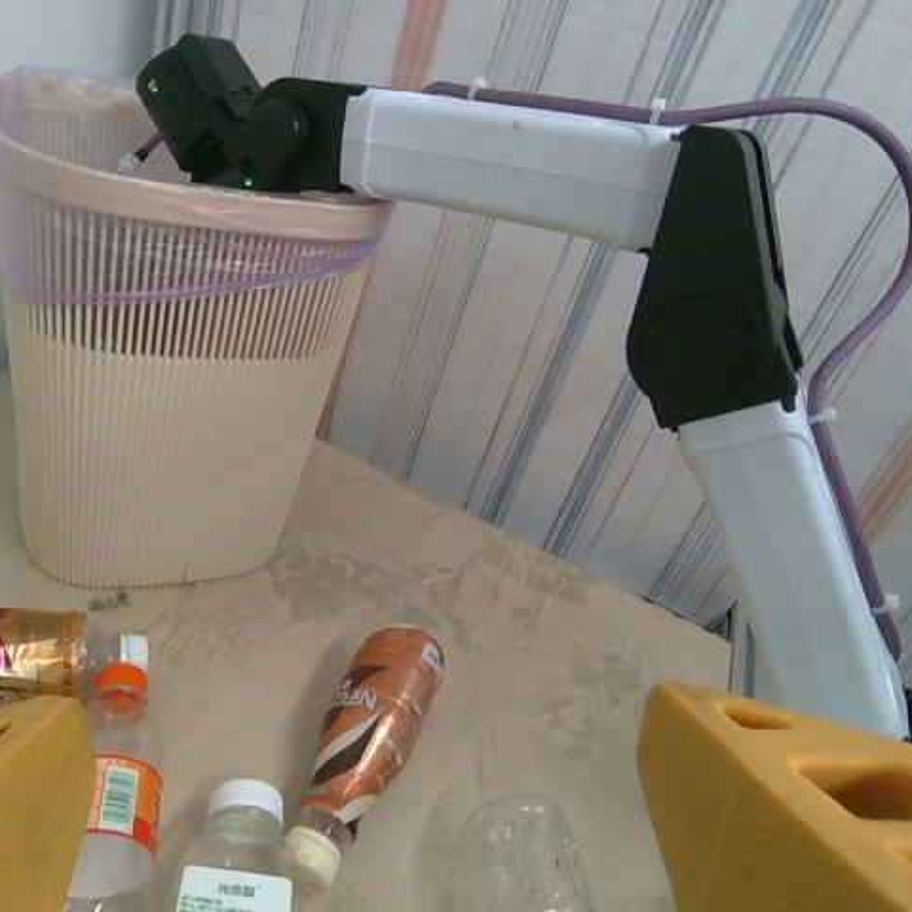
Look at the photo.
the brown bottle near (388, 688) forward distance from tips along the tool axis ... 0.271 metres
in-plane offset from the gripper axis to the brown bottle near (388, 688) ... right by 0.018 metres / down by 0.254 metres
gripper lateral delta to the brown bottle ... right by 0.018 metres
